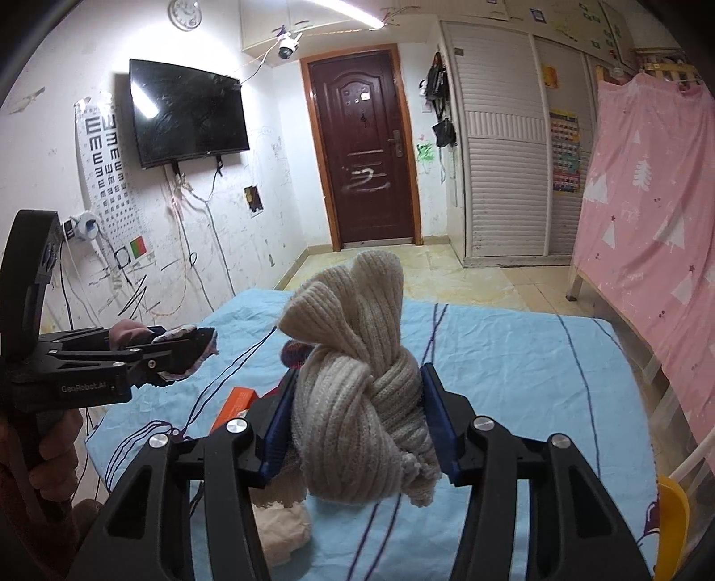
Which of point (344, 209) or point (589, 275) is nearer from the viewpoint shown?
point (589, 275)

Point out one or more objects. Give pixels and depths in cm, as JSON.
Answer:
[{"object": "socks", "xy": [130, 333], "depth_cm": 15.4}, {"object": "knotted beige knitted scarf", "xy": [358, 393], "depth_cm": 8.8}, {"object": "pale cloth", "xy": [282, 532], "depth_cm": 11.3}]

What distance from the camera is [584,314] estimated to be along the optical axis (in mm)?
1336

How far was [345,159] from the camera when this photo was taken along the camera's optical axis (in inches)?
91.70

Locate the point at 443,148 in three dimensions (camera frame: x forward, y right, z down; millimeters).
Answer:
(1961, 707, -1311)

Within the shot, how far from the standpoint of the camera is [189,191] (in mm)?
1094

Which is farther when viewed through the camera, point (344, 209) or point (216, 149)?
point (344, 209)

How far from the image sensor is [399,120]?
2.07m

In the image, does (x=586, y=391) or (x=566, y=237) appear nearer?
(x=586, y=391)

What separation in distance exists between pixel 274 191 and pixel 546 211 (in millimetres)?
2246

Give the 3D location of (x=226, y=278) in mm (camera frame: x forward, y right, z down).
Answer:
(1441, -763, -152)

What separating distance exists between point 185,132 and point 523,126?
2150mm

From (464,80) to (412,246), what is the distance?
164.2 centimetres

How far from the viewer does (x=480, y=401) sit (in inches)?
8.40

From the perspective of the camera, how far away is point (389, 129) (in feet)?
7.01

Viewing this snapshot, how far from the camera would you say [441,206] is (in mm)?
2432

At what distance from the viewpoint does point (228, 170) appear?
140.5cm

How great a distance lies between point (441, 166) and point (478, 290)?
1.21 metres
